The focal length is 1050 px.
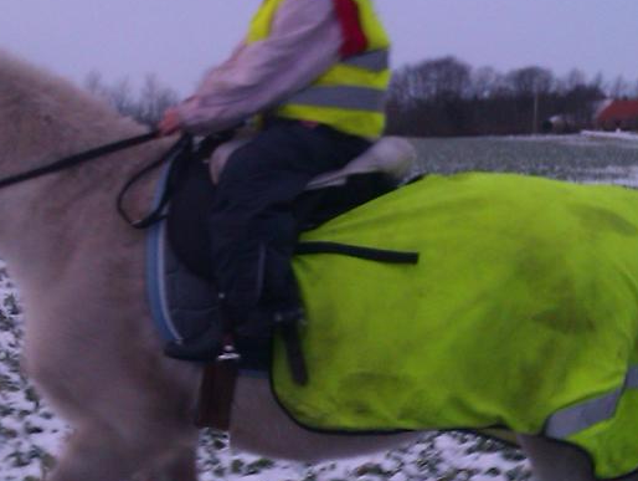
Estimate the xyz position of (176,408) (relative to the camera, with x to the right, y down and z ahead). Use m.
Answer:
(-0.48, 0.57, 3.54)

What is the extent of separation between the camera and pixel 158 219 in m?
3.54

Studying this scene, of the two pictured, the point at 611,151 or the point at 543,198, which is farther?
the point at 611,151

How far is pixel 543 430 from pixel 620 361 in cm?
34

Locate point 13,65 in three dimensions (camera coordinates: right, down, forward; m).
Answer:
(-1.14, -0.65, 3.82)

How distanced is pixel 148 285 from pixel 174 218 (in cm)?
24

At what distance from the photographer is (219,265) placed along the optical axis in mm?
3334

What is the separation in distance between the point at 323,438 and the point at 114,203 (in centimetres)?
109

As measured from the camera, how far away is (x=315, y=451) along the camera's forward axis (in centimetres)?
365

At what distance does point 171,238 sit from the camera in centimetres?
350

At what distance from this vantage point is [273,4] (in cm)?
344

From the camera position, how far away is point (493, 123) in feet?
257

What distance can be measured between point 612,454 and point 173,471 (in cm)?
152

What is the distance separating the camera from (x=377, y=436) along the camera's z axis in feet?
11.7

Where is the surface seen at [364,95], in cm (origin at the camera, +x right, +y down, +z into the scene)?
(15, -50, 356)

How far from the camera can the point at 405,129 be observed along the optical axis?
4051 cm

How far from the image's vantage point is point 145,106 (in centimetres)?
539

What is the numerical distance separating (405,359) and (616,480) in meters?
0.84

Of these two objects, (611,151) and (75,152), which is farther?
(611,151)

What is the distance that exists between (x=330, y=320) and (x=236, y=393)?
45 centimetres
